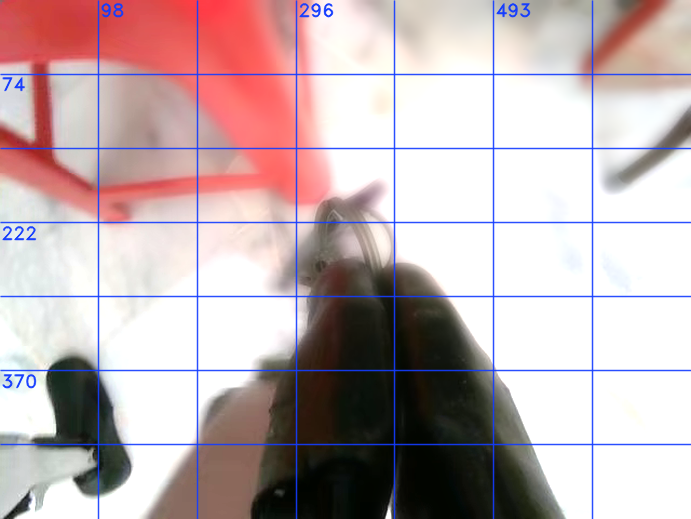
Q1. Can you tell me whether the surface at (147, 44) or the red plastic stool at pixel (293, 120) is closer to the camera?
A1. surface at (147, 44)

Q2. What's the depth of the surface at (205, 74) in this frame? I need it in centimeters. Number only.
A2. 25.0

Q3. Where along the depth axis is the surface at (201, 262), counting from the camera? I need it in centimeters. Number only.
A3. 61.8

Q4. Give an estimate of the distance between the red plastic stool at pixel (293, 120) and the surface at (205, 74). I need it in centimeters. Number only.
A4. 13.4

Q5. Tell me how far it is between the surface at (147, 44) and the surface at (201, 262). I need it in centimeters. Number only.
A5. 43.1

